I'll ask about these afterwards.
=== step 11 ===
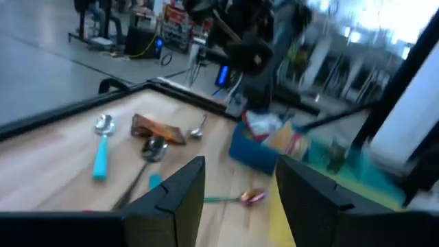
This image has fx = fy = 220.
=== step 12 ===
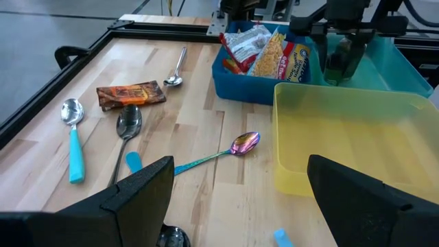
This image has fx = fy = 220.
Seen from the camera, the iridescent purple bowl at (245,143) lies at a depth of 0.36 metres.
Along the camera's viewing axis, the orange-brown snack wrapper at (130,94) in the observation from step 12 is 0.44 metres out.
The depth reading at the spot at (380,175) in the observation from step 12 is 0.34 metres.
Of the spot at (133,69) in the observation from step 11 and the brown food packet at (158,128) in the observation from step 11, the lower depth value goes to the brown food packet at (158,128) in the observation from step 11.
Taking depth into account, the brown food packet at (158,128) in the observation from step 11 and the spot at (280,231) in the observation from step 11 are 0.32 metres apart.
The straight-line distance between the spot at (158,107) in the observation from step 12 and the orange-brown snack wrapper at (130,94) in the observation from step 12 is 0.06 metres.
